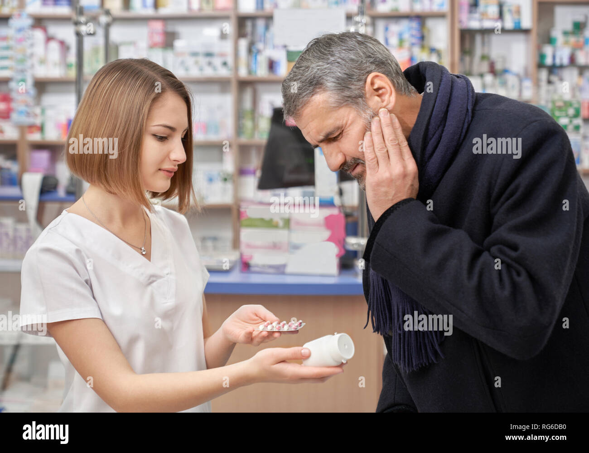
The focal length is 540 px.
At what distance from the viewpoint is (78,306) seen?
1.11 metres

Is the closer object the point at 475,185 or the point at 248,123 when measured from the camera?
the point at 475,185

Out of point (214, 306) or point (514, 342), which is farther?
point (214, 306)

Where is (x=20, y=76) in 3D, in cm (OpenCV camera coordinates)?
(-214, -117, 420)

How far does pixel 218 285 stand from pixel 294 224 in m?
0.41

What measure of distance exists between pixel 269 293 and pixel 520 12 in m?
3.77

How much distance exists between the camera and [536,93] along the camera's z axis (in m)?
4.54

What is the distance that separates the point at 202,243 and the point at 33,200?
4.02 feet

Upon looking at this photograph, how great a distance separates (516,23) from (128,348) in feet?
14.8

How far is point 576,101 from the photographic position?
14.7ft

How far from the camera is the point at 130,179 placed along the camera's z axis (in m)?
1.22

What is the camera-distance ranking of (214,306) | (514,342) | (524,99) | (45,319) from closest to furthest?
(514,342) < (45,319) < (214,306) < (524,99)

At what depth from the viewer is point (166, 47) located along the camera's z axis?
4.91 metres

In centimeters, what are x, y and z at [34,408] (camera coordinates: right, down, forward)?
(-138, 97, 286)

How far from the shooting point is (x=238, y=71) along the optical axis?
4.77m

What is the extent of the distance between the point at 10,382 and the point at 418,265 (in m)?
2.99

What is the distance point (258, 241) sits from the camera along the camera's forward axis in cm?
231

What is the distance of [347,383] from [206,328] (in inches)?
42.2

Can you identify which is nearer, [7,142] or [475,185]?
[475,185]

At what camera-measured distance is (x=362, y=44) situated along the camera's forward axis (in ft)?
3.78

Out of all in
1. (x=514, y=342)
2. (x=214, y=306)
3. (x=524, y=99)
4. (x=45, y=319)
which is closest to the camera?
(x=514, y=342)

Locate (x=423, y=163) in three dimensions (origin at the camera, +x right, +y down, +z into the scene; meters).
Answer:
(0.26, -0.13, 1.10)

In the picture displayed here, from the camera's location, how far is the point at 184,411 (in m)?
1.32
